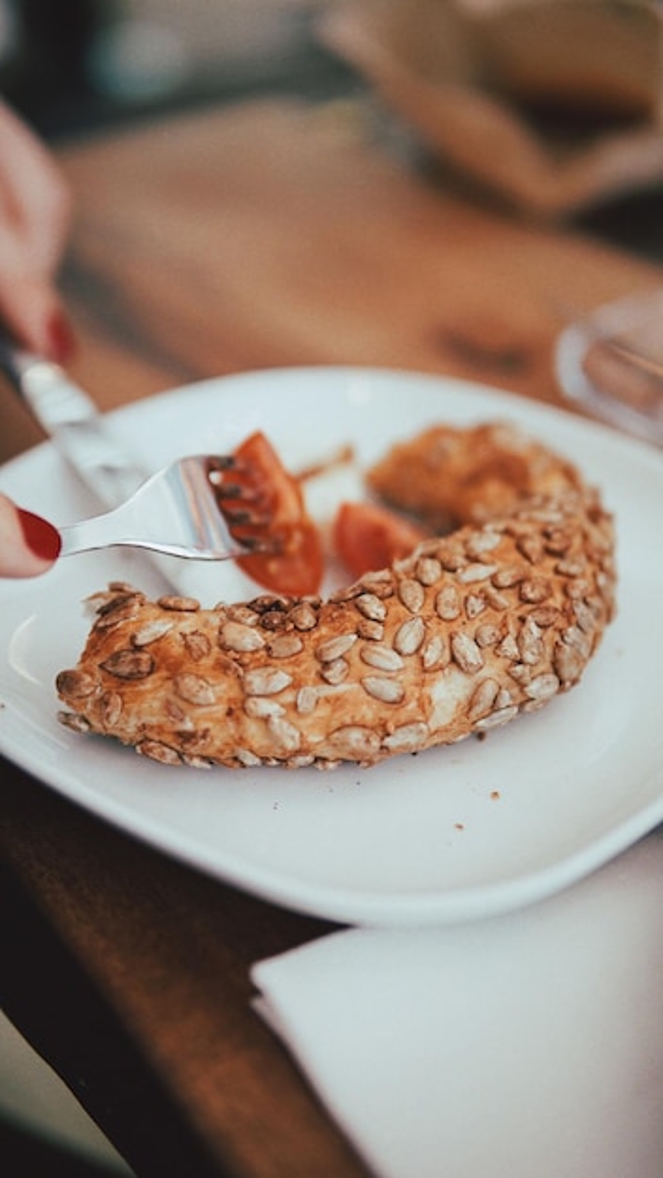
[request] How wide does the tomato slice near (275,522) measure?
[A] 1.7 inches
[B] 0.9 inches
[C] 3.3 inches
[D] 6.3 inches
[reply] B
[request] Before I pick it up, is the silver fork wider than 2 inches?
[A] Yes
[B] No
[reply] B
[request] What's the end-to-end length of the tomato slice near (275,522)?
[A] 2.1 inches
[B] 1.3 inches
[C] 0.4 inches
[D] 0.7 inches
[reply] A
